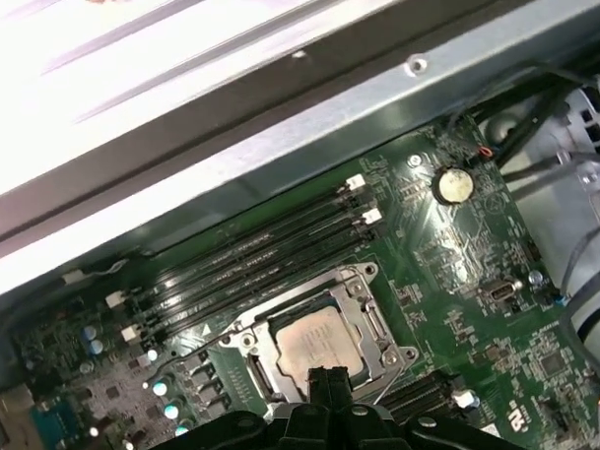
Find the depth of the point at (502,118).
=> 248 millimeters
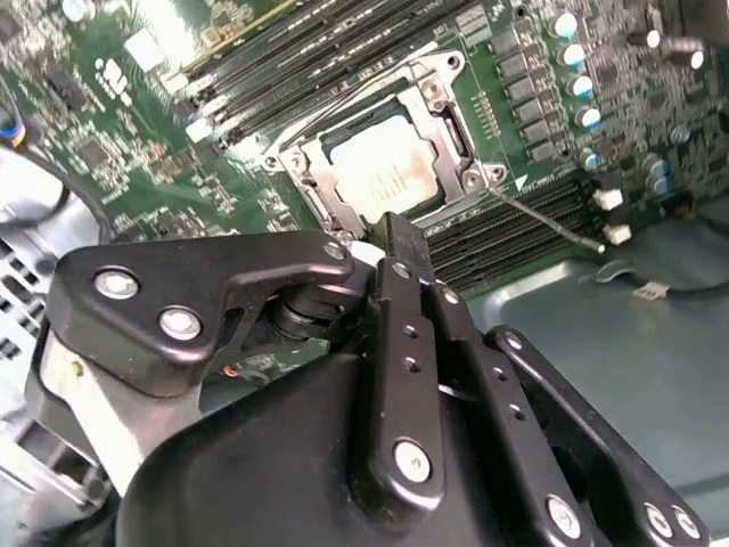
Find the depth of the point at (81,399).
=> 71 millimeters
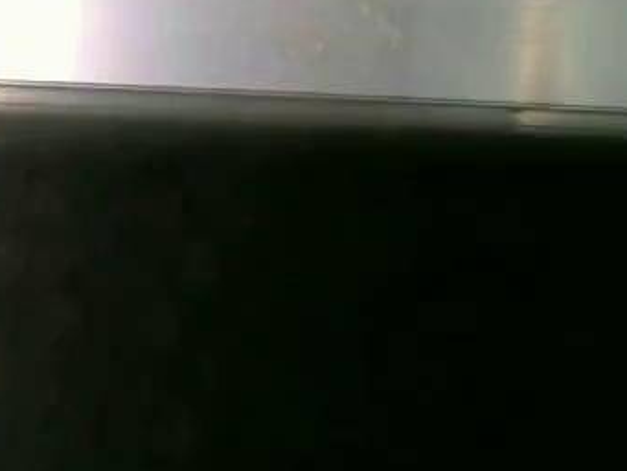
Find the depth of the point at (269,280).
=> 165 millimeters
